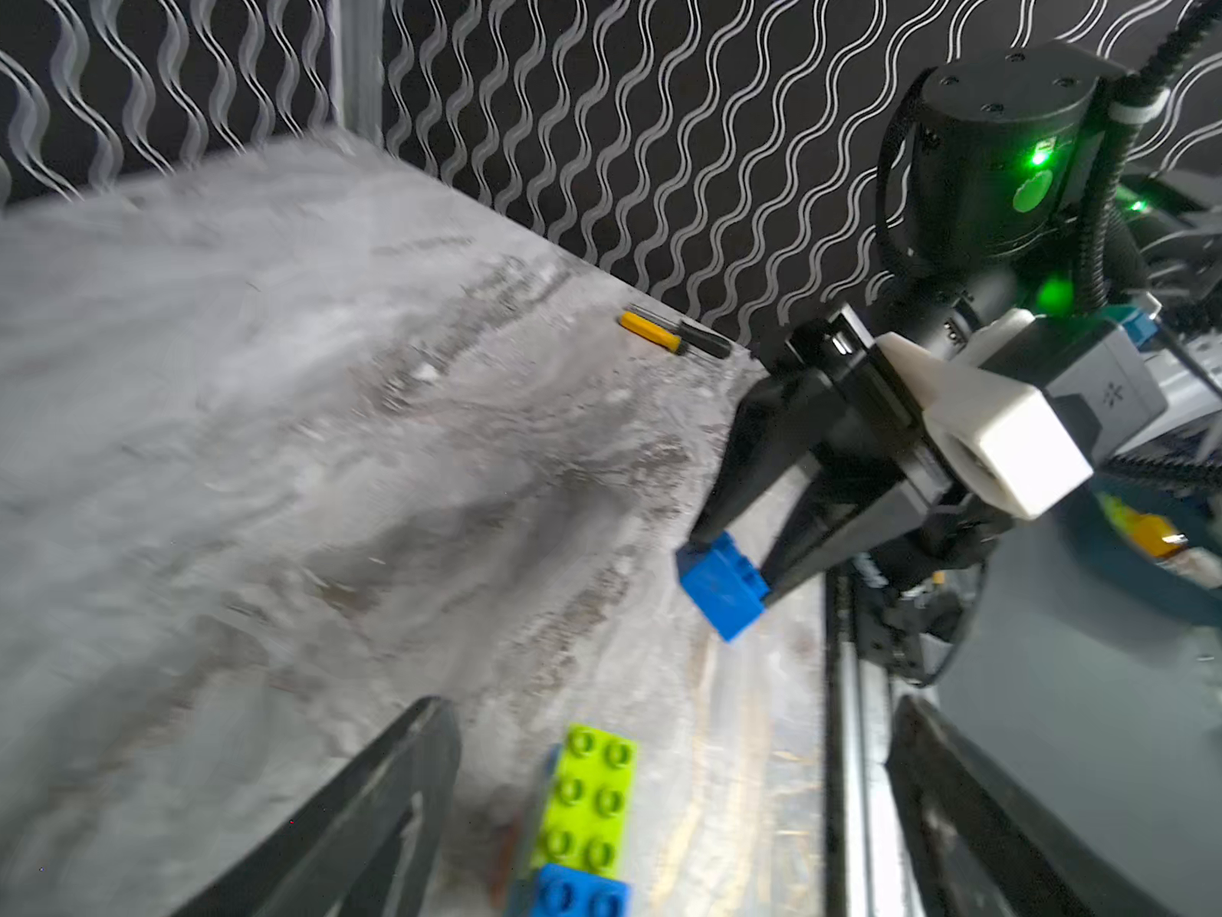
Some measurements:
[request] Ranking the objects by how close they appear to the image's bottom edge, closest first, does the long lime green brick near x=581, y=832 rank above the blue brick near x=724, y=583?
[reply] Yes
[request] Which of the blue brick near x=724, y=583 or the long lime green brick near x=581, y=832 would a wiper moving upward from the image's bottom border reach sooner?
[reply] The long lime green brick
